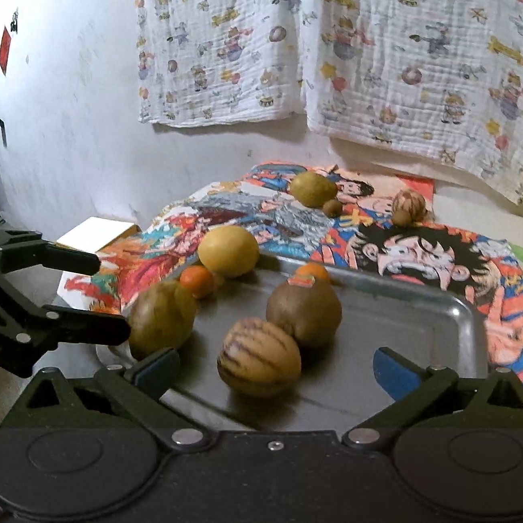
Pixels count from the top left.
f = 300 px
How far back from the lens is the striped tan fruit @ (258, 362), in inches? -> Close to 6.6 inches.
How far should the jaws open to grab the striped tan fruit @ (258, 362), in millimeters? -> Something like 51 millimeters.
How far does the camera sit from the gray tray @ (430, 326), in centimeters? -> 24.2 centimeters.
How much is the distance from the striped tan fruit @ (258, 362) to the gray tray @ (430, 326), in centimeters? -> Roughly 16.5 centimeters.
